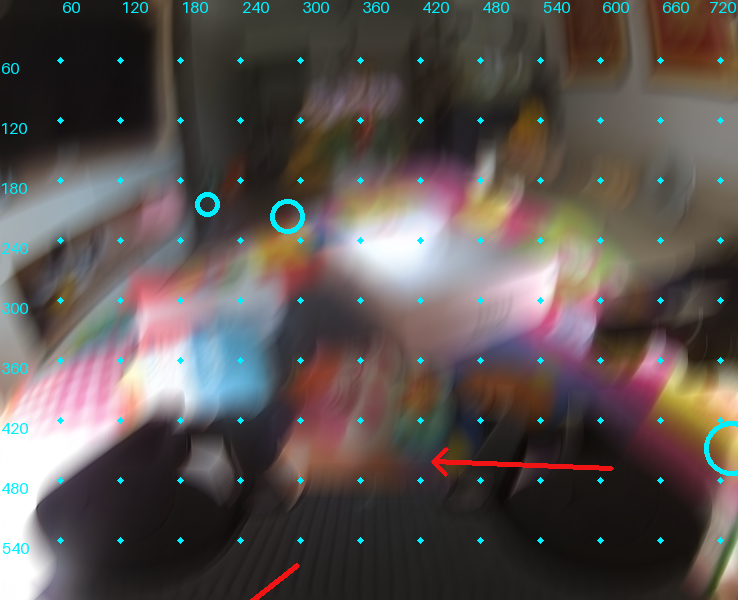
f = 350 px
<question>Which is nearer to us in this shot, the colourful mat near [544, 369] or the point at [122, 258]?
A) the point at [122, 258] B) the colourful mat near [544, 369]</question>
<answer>B</answer>
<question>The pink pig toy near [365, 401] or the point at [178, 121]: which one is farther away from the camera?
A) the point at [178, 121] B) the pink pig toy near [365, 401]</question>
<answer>A</answer>
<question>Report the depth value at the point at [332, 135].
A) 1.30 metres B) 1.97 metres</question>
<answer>A</answer>
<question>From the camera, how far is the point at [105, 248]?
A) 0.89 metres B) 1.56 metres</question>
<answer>B</answer>
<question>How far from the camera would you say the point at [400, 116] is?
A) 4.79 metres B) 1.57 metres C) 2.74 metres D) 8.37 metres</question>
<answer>A</answer>
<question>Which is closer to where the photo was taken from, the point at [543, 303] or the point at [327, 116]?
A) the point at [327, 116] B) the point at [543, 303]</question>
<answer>B</answer>
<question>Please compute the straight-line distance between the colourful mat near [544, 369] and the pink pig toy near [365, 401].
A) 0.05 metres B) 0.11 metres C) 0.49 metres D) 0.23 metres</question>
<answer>D</answer>
